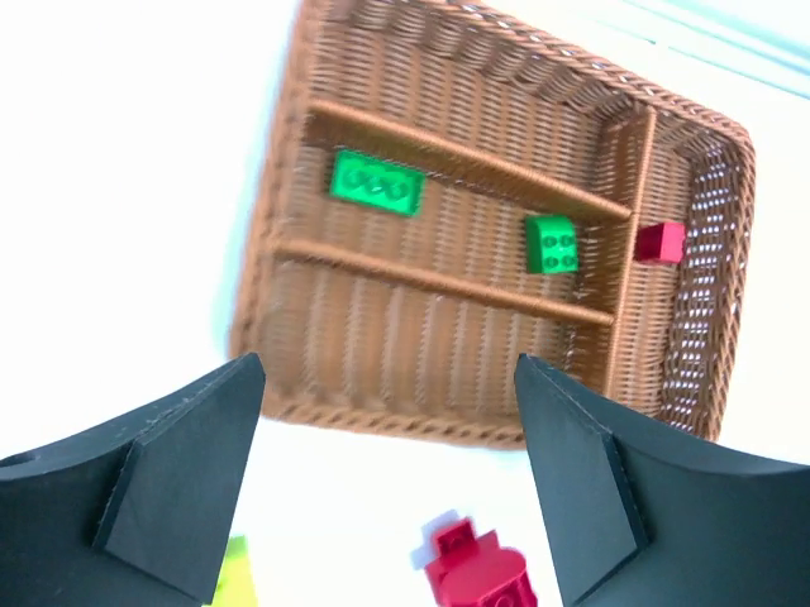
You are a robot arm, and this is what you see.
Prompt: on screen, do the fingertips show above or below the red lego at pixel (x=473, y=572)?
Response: above

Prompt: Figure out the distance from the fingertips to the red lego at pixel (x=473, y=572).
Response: 25.6 centimetres

